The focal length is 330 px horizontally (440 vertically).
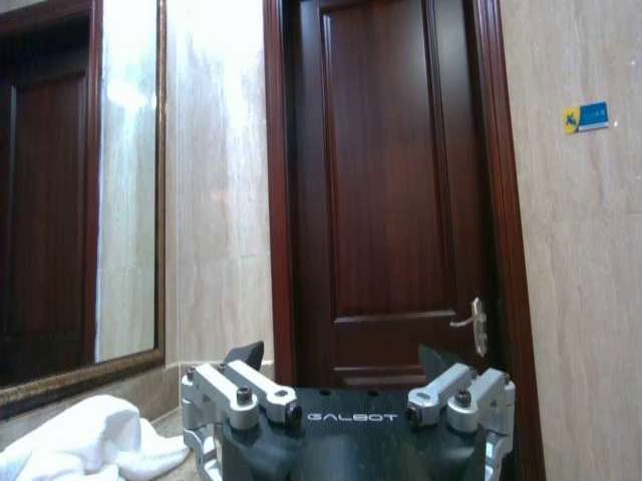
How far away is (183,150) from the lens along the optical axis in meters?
1.282

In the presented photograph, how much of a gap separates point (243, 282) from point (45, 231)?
100.0 cm

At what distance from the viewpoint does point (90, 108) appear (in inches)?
52.72

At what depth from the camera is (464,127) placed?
1.155m

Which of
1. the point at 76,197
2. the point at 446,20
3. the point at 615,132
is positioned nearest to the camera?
the point at 615,132

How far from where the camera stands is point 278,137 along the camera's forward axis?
1173 millimetres

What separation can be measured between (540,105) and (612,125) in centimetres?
20.4

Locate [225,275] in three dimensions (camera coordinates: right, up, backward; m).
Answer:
(-0.356, -0.089, -1.190)

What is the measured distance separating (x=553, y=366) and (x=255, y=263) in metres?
0.978

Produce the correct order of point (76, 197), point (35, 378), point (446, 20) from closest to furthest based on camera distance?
point (35, 378)
point (446, 20)
point (76, 197)

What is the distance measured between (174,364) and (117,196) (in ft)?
1.855

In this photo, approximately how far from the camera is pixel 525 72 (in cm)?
105.0

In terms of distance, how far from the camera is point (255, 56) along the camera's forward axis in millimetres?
1253

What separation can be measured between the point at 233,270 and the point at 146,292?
1.182ft

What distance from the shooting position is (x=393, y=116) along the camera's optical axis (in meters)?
1.215

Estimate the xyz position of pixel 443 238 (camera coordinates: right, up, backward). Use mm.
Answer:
(424, 9, -1141)

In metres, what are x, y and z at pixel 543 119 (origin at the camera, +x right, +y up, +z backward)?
(0.699, 0.292, -1.025)

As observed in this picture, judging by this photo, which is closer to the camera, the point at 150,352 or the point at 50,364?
the point at 150,352

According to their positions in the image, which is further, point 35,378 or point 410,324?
point 410,324

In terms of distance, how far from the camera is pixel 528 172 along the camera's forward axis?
1019mm

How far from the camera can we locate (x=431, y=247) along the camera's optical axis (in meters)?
1.146

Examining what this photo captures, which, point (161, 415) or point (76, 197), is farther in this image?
point (76, 197)

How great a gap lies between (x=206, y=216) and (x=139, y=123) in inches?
16.67
